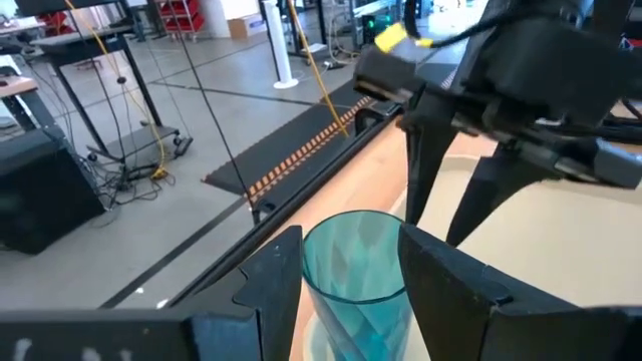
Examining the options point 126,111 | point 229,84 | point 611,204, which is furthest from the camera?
point 229,84

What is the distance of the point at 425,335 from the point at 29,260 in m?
2.565

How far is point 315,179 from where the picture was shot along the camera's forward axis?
582mm

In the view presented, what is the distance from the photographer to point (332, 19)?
15.872 ft

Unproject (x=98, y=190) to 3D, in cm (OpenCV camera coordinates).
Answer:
(-164.6, 4.5, 235.3)

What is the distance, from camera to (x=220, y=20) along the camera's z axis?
6.066m

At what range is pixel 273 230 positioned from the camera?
49.7 centimetres

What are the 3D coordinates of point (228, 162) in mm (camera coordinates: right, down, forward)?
(-747, -164, 2540)

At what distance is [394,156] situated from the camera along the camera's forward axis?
2.106 ft

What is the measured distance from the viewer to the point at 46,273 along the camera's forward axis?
5.888ft

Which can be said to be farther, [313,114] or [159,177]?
[313,114]

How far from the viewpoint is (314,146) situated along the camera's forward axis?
2529 millimetres

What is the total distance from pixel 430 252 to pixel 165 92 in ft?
15.251

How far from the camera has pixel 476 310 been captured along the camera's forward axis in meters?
0.061

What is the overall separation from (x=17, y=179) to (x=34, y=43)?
3.442 ft

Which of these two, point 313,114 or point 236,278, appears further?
point 313,114

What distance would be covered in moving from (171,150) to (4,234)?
1267mm

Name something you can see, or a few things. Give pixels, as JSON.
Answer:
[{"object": "cup", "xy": [353, 271]}]
